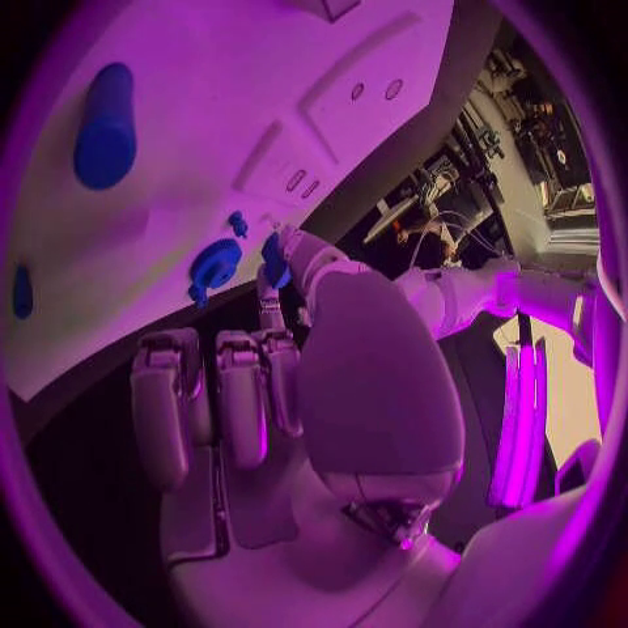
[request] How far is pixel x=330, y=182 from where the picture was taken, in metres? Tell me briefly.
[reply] 0.213 m.
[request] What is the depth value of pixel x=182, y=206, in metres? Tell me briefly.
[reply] Looks like 0.092 m.
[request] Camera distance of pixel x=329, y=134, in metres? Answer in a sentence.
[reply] It's 0.122 m away.
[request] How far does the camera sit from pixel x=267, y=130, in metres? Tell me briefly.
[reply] Around 0.092 m.
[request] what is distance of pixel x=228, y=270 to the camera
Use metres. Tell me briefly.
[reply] Maybe 0.184 m.
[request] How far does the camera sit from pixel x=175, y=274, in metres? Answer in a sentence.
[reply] It's roughly 0.142 m from the lens.
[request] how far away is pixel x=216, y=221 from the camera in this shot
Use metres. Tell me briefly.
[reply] About 0.134 m from the camera.
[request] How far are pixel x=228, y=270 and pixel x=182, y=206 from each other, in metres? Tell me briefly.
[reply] Straight line: 0.094 m.
